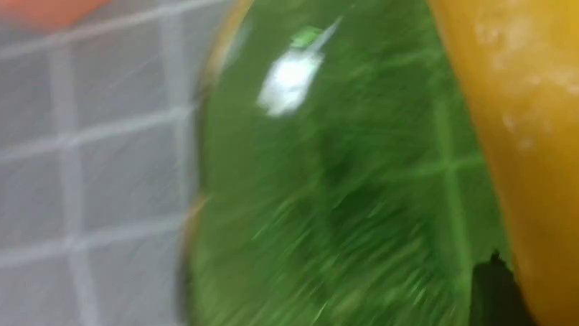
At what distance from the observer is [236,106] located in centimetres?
21.5

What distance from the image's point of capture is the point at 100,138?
269 mm

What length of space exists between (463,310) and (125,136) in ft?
0.479

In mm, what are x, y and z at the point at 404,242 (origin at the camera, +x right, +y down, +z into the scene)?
(40, 28, 226)

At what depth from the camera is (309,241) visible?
0.751 ft

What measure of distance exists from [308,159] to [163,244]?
0.071 metres

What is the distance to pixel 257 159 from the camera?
0.721 feet

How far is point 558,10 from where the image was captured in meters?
0.074

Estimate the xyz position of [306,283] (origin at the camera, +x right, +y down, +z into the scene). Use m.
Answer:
(0.006, 0.042, 0.227)

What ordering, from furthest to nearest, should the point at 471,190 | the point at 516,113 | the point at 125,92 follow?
the point at 125,92 > the point at 471,190 > the point at 516,113

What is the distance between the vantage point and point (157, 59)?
26.3 cm

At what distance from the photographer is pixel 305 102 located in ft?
0.740

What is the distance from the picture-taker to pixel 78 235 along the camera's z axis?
269mm

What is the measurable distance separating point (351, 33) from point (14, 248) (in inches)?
6.50

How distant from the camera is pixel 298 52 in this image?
0.722ft

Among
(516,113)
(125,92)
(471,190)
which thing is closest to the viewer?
(516,113)

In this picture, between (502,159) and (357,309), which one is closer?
(502,159)

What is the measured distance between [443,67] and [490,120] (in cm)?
15.0

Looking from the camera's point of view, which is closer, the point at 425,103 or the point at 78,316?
the point at 425,103

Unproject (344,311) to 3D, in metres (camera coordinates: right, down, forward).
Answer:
(0.019, 0.053, 0.229)

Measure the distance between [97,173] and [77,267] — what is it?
38mm
